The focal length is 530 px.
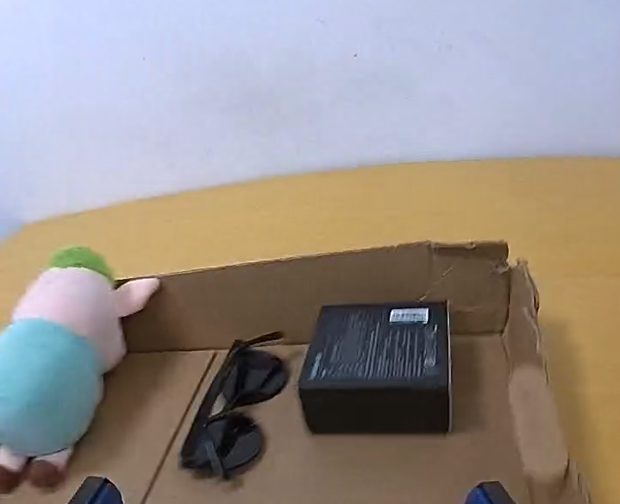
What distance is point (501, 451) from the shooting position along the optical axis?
0.312 metres

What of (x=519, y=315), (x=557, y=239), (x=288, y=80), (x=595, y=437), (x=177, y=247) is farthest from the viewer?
(x=288, y=80)

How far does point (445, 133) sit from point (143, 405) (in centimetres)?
65.7

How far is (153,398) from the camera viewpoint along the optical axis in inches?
16.77

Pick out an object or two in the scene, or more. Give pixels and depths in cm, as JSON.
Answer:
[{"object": "black carton", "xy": [378, 366], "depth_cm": 34.3}, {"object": "teal shirt", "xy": [47, 363], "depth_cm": 35.1}, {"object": "open cardboard box", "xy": [537, 396], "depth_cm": 26.2}]

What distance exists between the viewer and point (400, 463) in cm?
32.2

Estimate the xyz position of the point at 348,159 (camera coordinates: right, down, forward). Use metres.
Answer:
(0.067, -0.160, 0.901)

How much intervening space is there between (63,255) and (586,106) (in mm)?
810

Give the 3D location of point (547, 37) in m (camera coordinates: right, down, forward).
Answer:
(0.381, -0.359, 0.747)

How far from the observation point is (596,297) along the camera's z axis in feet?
1.498

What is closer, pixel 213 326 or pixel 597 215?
pixel 213 326

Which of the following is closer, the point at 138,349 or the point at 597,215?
the point at 138,349

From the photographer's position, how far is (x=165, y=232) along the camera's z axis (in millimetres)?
800

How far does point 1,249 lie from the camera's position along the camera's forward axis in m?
0.935

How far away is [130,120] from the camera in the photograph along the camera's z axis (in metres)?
0.919

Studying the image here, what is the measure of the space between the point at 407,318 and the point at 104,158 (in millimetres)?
777

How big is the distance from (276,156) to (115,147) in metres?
0.310

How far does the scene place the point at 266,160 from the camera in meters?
0.924
